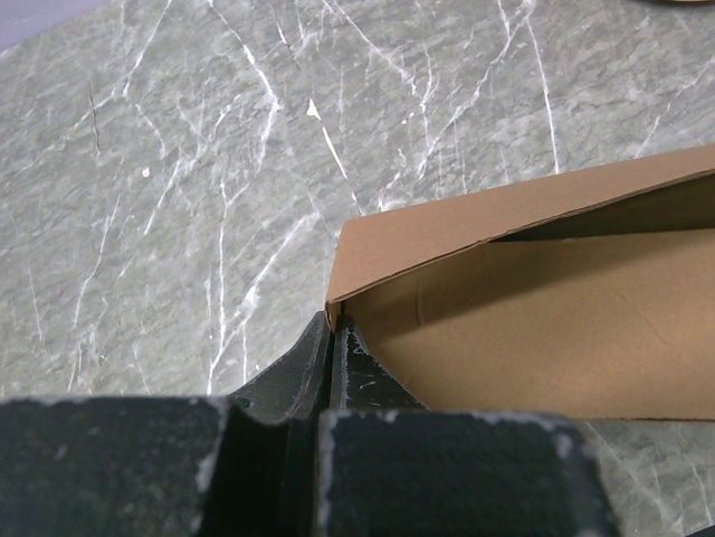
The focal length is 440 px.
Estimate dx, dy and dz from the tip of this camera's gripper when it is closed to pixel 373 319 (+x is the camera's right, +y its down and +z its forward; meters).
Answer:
(0.012, -0.001, 0.003)

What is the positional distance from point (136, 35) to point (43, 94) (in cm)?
12.8

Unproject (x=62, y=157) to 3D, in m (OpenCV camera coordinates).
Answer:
(-0.315, -0.122, 0.463)

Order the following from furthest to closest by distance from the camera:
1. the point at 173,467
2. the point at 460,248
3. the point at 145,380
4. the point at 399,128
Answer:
the point at 399,128 > the point at 145,380 > the point at 460,248 > the point at 173,467

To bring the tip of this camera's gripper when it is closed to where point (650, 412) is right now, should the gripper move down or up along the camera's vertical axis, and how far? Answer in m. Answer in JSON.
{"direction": "down", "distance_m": 0.026}

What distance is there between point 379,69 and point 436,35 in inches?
2.60

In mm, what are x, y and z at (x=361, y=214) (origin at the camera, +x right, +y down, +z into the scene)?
(5, -49, 376)

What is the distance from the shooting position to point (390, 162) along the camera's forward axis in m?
0.387

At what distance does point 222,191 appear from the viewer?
0.410 meters

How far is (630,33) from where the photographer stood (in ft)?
1.265

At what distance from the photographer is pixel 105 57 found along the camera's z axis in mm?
501

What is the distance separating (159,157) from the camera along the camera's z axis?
17.25 inches

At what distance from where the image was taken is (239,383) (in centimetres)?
34.8

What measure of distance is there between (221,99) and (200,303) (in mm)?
217

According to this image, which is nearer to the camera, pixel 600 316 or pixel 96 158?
pixel 600 316

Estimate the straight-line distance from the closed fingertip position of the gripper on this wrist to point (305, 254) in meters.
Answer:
0.230

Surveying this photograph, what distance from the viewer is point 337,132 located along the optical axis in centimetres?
40.8

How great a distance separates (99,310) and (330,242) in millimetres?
220

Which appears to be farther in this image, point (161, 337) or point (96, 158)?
point (96, 158)

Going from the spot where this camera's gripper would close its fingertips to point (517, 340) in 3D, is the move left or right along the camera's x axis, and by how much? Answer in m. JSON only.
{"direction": "right", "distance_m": 0.059}

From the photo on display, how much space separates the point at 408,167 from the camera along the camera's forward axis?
1.256 feet

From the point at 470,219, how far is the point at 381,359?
0.055 m

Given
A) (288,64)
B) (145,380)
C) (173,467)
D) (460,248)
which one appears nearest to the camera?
(173,467)

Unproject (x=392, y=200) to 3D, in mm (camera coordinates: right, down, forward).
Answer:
(31, -60, 375)

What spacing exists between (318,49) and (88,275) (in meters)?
0.316

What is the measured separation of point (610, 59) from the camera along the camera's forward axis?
380 mm

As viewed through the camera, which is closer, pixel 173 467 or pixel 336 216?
pixel 173 467
